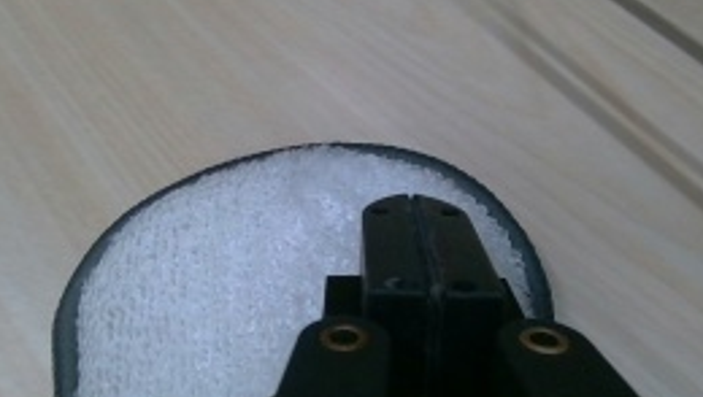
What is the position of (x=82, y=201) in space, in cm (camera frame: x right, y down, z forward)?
(-6.6, 0.1, 14.4)

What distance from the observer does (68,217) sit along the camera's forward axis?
0.142m

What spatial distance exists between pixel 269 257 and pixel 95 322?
3.3 cm

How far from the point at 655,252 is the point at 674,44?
0.062 metres

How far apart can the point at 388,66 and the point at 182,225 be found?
7.2cm

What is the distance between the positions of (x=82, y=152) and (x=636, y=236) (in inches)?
5.37

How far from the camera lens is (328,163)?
12.6 cm

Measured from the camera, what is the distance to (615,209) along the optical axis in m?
0.138

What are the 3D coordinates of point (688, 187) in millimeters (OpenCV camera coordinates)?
(80, -3, 139)

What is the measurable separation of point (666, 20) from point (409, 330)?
5.30 inches

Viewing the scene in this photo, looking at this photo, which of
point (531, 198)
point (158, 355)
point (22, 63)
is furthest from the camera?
point (22, 63)

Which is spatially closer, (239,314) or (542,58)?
(239,314)

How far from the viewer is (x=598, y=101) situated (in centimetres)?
15.1

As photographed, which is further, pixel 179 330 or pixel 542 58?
pixel 542 58

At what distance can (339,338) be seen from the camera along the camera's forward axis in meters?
0.070

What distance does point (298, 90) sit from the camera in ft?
0.510

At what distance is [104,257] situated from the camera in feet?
0.375

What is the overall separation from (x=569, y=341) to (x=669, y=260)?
7.8 cm

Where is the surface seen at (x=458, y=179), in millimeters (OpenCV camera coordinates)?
(23, -4, 124)

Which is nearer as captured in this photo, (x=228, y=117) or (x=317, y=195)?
(x=317, y=195)

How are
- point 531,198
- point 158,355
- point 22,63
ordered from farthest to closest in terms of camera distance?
point 22,63, point 531,198, point 158,355

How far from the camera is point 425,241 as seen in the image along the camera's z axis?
87 mm

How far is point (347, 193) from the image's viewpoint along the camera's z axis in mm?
121
